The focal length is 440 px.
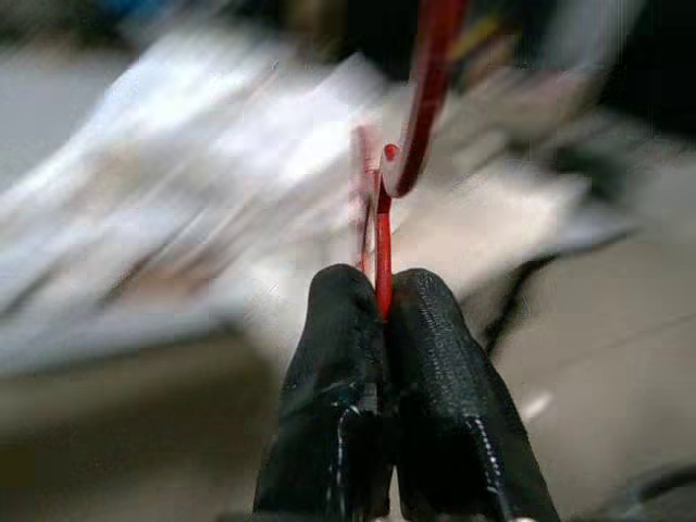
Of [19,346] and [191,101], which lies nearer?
[19,346]

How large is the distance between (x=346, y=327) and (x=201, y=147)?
281 millimetres

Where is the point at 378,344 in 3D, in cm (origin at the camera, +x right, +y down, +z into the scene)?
(0.5, 1.4, 6.8)

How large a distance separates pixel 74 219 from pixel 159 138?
0.079 meters

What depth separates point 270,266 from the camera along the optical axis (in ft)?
0.954

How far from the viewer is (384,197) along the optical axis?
9.7cm

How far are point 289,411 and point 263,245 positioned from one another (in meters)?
0.248

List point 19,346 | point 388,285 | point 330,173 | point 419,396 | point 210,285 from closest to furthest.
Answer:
point 419,396 → point 388,285 → point 19,346 → point 210,285 → point 330,173

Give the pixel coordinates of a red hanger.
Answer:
(383,219)

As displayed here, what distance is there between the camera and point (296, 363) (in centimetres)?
6.7

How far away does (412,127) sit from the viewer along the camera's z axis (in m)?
0.062

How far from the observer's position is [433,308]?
75 millimetres

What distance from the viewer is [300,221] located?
321 mm

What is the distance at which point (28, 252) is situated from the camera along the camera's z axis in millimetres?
247

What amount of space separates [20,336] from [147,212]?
9.7cm

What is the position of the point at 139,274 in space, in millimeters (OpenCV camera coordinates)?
(-132, 11, 273)

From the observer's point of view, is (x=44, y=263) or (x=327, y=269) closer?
(x=327, y=269)

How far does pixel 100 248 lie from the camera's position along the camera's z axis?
259 millimetres
